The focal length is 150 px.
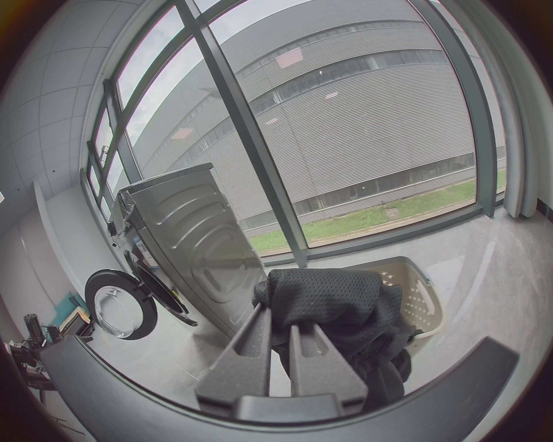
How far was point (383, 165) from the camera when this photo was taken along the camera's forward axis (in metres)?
0.74

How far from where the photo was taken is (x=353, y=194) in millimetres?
880

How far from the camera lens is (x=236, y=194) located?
1.09 metres

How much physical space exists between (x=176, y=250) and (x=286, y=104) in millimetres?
920

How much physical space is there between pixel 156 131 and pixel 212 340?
1.67 meters

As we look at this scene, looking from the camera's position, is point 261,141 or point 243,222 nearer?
point 261,141

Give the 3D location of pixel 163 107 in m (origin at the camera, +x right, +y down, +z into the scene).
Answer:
(-0.950, -0.951, 0.862)

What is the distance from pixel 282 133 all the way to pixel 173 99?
37.27 inches

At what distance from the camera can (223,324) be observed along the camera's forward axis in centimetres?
45.6

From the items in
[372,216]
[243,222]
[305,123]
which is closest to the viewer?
[305,123]

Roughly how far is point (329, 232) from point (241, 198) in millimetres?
695

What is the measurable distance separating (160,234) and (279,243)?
91.5 cm

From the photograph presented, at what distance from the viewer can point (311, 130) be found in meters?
0.78

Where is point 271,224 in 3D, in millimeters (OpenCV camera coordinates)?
(-38, 26, 1125)

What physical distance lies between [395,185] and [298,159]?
637 mm

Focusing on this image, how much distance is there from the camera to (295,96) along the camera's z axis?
703 mm

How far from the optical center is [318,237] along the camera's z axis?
42.95 inches

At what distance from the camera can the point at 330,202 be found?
946 millimetres

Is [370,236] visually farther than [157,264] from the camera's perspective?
Yes

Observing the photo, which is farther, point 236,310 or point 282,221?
point 282,221

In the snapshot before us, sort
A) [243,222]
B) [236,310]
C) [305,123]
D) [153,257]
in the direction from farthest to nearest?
[243,222] > [305,123] > [236,310] > [153,257]

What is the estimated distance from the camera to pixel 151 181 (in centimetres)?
35.8

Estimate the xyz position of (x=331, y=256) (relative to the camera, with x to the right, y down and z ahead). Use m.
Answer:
(0.389, 0.253, 1.016)
